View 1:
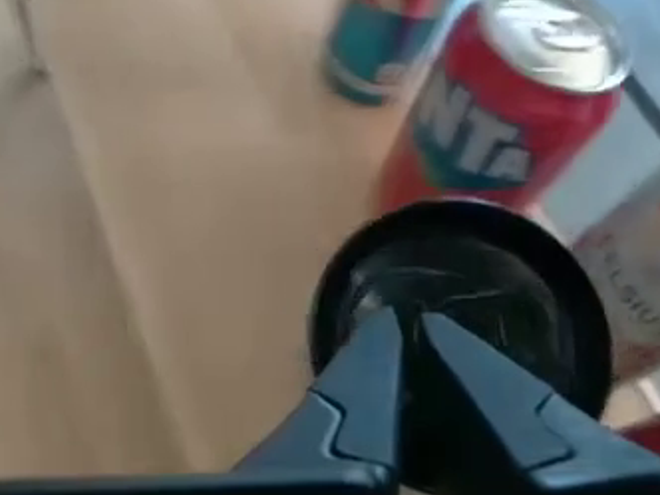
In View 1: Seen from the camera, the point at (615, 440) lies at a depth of 6.3 centimetres.
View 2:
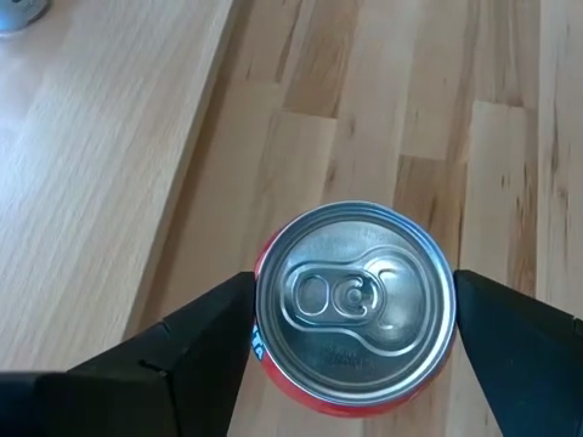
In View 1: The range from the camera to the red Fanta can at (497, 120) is 21.1 centimetres.
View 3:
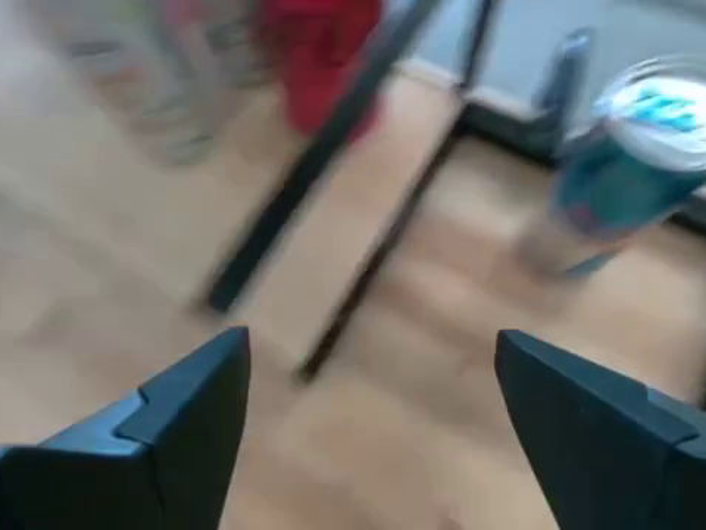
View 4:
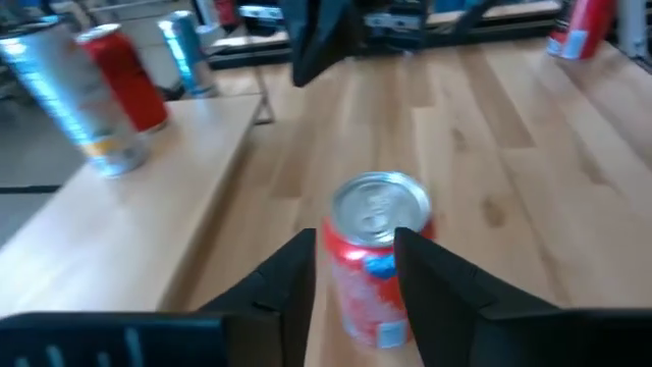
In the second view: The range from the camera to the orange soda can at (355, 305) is 10.5 centimetres.
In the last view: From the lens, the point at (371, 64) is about 60.2 centimetres away.
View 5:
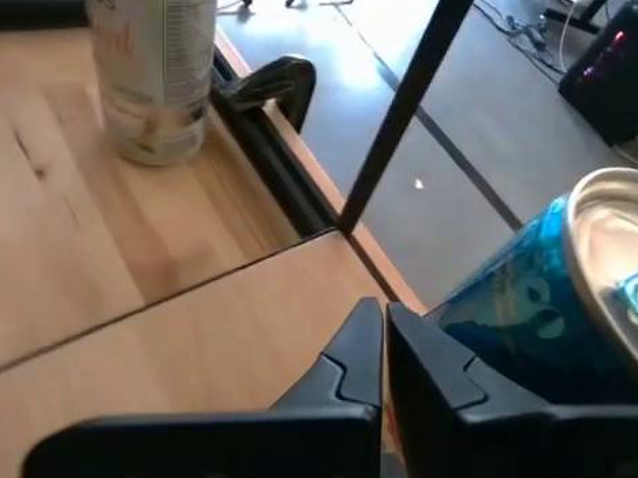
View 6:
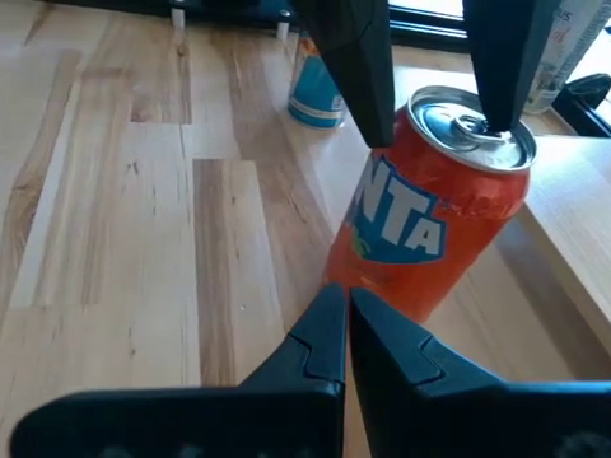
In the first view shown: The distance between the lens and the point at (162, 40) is 31.2 centimetres.
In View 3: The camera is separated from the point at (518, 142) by 33.2 centimetres.
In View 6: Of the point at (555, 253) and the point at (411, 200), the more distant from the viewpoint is the point at (555, 253).
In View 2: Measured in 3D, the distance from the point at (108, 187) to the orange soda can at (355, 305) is 15.7 centimetres.
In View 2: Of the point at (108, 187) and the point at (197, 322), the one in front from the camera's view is the point at (197, 322).
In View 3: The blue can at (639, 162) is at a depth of 19.0 centimetres.
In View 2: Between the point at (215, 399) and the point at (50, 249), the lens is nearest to the point at (215, 399).
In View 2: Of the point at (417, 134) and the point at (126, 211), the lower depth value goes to the point at (126, 211).
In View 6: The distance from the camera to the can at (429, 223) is 15.5 centimetres.
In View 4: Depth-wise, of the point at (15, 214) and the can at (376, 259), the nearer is the can at (376, 259).
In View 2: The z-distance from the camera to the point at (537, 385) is 6.8 centimetres.
